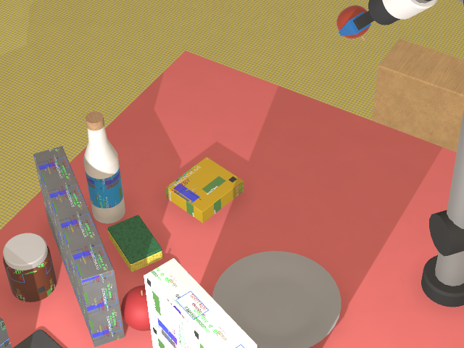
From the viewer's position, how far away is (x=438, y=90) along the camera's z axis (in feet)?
9.872

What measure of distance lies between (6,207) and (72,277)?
61.40 inches

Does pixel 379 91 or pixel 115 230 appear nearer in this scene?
pixel 115 230

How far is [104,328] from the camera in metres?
1.571

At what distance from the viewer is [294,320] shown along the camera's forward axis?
5.314 ft

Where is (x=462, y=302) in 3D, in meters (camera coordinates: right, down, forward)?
(0.381, 0.213, 1.629)

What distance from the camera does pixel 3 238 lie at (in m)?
1.764

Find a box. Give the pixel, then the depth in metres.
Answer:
[80,246], 1.519 metres

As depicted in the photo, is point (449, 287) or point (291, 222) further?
point (291, 222)

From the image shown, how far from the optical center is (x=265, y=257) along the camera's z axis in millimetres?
1701

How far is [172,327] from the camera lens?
4.392ft

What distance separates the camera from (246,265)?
5.548 ft

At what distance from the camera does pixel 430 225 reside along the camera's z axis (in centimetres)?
158.2

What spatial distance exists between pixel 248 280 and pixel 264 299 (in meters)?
0.048

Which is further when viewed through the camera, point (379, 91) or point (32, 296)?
point (379, 91)

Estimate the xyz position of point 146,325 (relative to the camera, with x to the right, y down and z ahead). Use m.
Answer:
(-0.138, 0.244, 1.580)

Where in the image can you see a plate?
(280, 299)

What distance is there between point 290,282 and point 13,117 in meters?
1.981

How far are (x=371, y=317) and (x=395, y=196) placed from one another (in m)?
0.285
